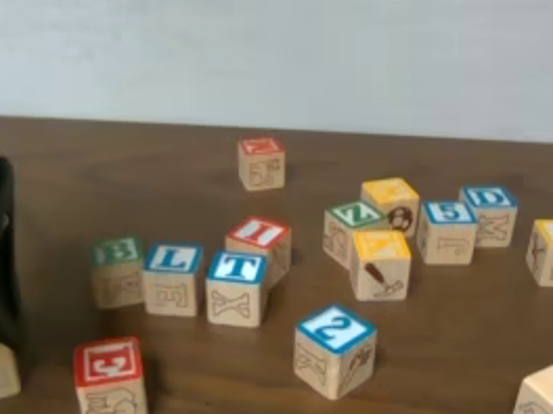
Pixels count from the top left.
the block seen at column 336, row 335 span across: 4.4 cm.
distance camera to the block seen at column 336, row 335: 32.8 cm.
